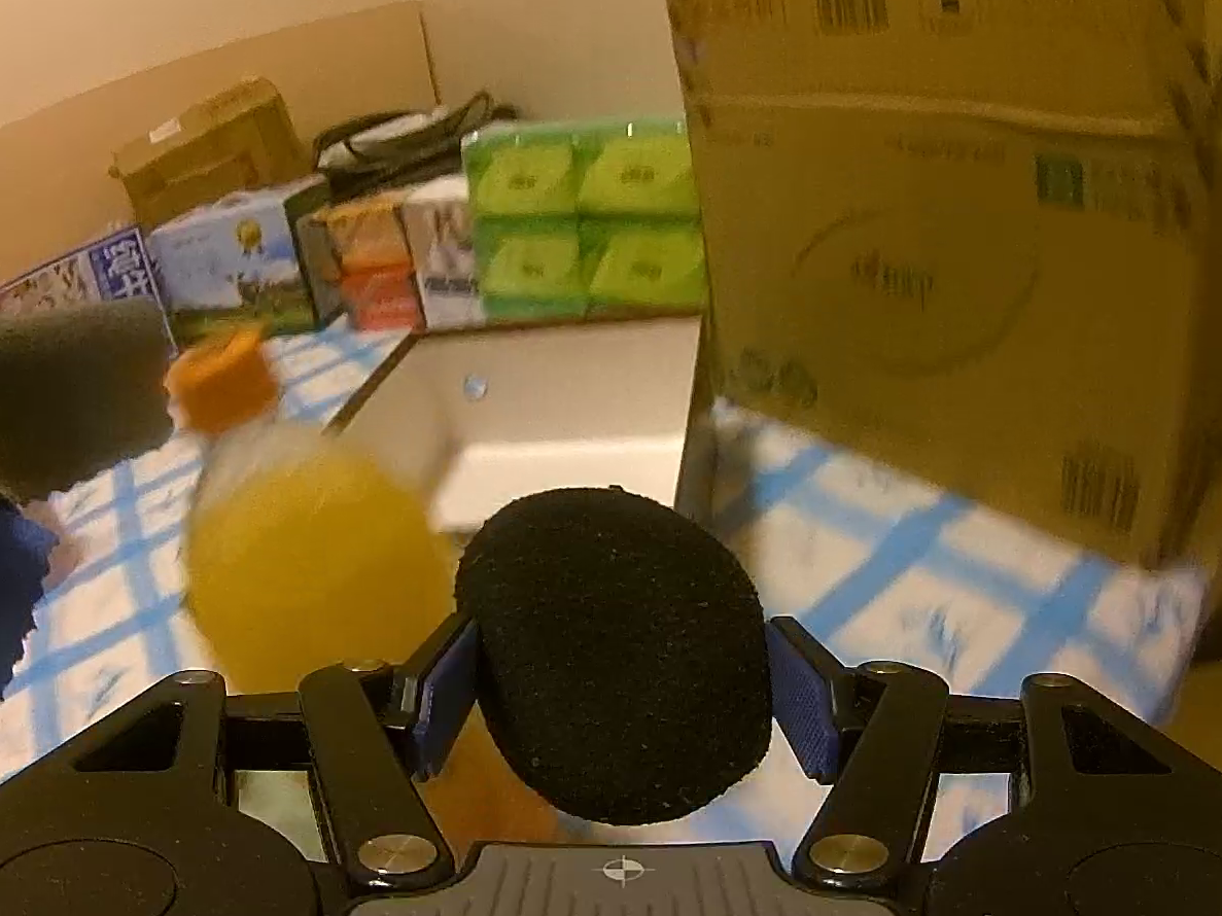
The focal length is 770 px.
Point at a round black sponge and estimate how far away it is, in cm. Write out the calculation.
Location: (613, 641)
Opposite edges: (581, 488), (659, 823)
Size in the image = √((659 - 581)² + (823 - 488)²) = 344 px
Real size ≈ 5.7 cm
Depth = focal length · real size / size in the image = 770 · 5.7 / 344 = 12.8 cm
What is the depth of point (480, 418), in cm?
66.2
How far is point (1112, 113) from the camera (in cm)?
30.8
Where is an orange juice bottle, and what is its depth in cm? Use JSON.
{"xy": [295, 538], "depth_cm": 19.3}
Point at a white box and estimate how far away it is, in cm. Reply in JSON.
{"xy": [543, 394], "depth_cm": 64.0}
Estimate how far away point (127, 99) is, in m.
1.444
